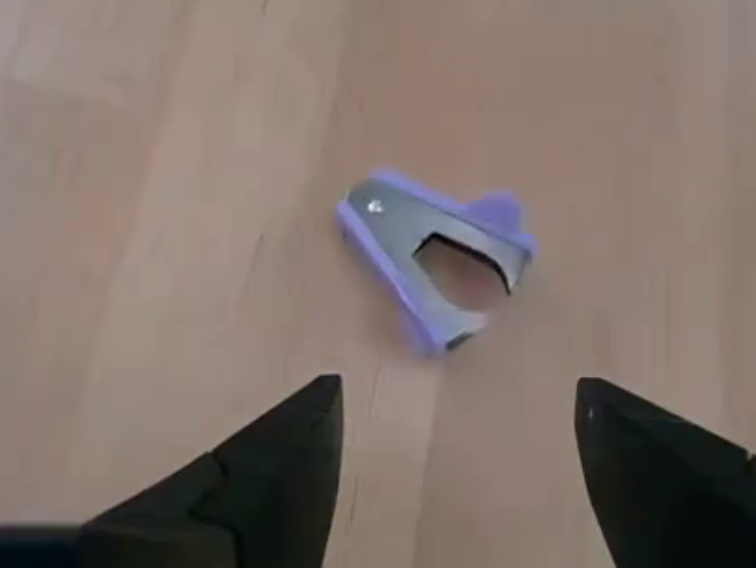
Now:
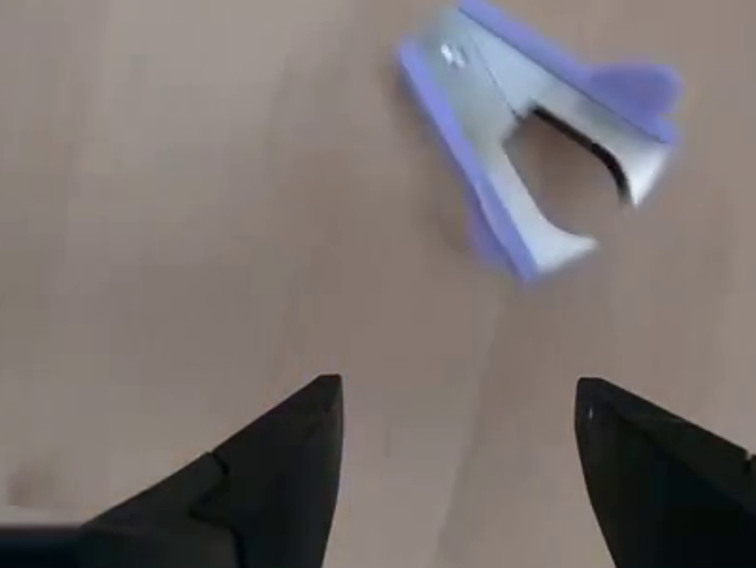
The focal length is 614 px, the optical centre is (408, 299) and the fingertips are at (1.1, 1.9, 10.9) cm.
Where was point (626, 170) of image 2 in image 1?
[504, 268]
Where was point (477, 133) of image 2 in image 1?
[395, 252]
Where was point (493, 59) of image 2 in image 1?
[400, 205]
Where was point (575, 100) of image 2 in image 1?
[462, 227]
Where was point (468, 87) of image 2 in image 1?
[386, 225]
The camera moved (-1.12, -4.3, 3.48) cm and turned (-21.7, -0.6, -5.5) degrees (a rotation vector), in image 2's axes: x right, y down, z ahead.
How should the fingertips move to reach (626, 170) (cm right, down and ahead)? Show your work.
Match in image 1: (504, 268)
Lens distortion: small
Without the rotation = (504, 268) rotated by (21.7, 0.6, 5.5) degrees = (535, 29)
Disparity in y = 29 - 170 = -141 px
Pixels from centre = 29 - 299 = -270 px
Depth = (focal length × move down - pixels from centre × move ahead) / disparity = (614 × (-4.3) - (-270) × 3.48) / (-141) = (-2640.2 - (-939.6)) / (-141) = -1700.6 / (-141) = 12.1 cm
Right of the camera = (x - centre x) × depth / focal length = (626 - 408) × 12.1 / 614 = 4.3 cm
Down from the camera = (y - centre y) × depth / focal length = (170 - 299) × 12.1 / 614 = -2.5 cm
Offset = (right, down, depth) - fingertips = (4.3, -2.5, 12.1) - (1.1, 1.9, 10.9) = (3.2, -4.4, 1.2) cm
Is that point where the fingertips would close? no
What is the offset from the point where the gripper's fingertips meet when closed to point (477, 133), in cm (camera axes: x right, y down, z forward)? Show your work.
Match in image 1: (395, 252)
Lens distortion: small
Without the rotation = (395, 252) rotated by (21.7, 0.6, 5.5) degrees = (418, -2)
Disparity in y = -2 - 133 = -135 px
Pixels from centre = -2 - 299 = -301 px
Depth = (focal length × move down - pixels from centre × move ahead) / disparity = (614 × (-4.3) - (-301) × 3.48) / (-135) = (-2640.2 - (-1047.48)) / (-135) = -1592.72 / (-135) = 11.8 cm
Right of the camera = (x - centre x) × depth / focal length = (477 - 408) × 11.8 / 614 = 1.3 cm
Down from the camera = (y - centre y) × depth / focal length = (133 - 299) × 11.8 / 614 = -3.2 cm
Offset = (right, down, depth) - fingertips = (1.3, -3.2, 11.8) - (1.1, 1.9, 10.9) = (0.2, -5.1, 0.9) cm
Is that point where the fingertips would close? no
